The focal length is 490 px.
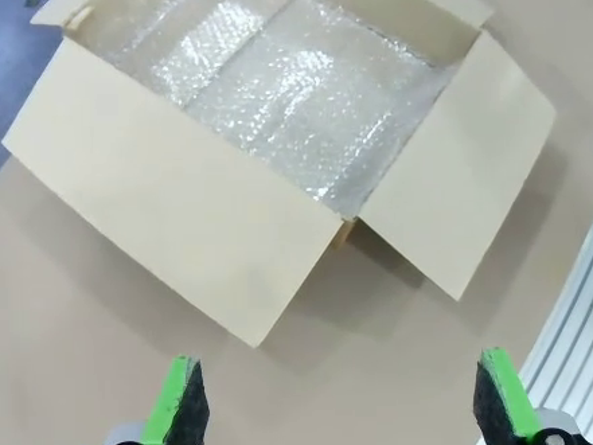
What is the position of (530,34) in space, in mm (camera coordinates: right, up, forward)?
(317, 261, 582)

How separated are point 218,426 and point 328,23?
469 mm

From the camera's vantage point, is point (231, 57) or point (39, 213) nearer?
point (39, 213)

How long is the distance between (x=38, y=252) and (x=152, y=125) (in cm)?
20.0

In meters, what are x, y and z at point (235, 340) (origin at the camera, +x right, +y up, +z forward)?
(-0.059, -0.114, 0.459)

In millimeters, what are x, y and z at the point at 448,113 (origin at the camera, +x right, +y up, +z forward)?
(136, 99, 419)

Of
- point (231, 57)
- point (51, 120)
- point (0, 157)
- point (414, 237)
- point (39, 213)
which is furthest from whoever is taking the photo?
point (0, 157)

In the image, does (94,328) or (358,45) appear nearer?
(94,328)

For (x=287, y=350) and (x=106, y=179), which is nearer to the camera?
(x=106, y=179)

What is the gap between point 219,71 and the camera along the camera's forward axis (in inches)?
21.04

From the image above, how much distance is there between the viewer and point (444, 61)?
526mm

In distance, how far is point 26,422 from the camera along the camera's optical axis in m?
0.424

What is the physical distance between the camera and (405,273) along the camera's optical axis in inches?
18.95

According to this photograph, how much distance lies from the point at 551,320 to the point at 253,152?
0.471 m

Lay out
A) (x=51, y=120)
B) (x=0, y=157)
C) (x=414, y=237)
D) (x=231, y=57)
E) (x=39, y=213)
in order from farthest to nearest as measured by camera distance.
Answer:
1. (x=0, y=157)
2. (x=231, y=57)
3. (x=39, y=213)
4. (x=51, y=120)
5. (x=414, y=237)

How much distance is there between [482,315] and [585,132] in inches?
11.27

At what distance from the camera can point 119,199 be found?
0.414m

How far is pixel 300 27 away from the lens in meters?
0.557

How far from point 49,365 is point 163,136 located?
0.857ft

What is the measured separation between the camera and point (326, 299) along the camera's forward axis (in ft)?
1.551

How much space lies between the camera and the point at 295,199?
0.395 meters

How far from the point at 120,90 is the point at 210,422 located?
1.060 ft

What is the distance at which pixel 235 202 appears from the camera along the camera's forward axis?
0.401 m
